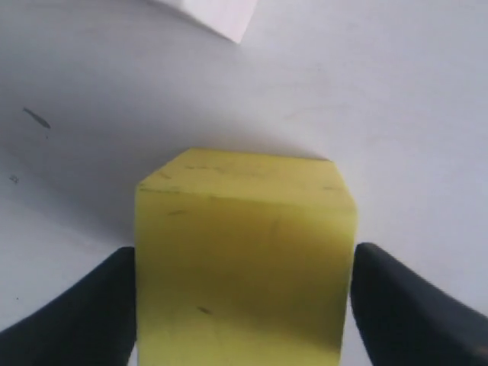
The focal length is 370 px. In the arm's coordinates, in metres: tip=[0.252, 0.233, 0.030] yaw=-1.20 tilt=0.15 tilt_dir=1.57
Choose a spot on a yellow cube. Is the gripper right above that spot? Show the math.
Yellow cube: pixel (245, 235)
Going straight down, the gripper lands at: (248, 274)
Error right in the picture ≈ 0.000 m
Error up in the picture ≈ 0.020 m
Picture right, in the arm's axes = (cos(yaw), sin(yaw)) = (cos(-1.20), sin(-1.20)) = (0.362, -0.932)
Picture up, in the arm's axes = (-sin(yaw), cos(yaw)) = (0.932, 0.362)
Move = error right × picture right + error up × picture up = 0.000 × (0.362, -0.932) + 0.020 × (0.932, 0.362) = (0.019, 0.007) m
Goal = tip + move = (0.252, 0.233) + (0.019, 0.007) = (0.271, 0.240) m
Distance to move = √(0.019² + 0.007²) = 0.02025 m
Lined up (within 0.02 m)? 0.02025 ≥ 0.02, so no
